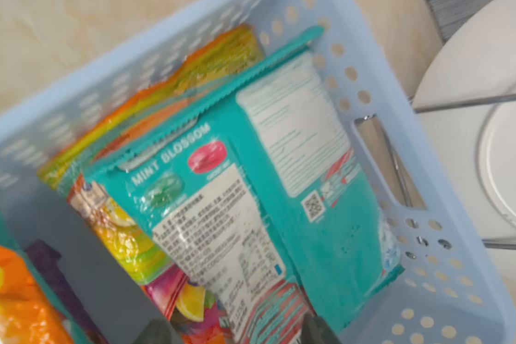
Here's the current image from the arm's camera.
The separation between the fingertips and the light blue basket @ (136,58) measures 87 millimetres.
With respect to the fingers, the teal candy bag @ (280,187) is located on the right.
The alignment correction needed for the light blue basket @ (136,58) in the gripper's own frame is 36 millimetres to the left and 65 millimetres up.
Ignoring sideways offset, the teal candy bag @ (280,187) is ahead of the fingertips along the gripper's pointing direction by 67 millimetres.
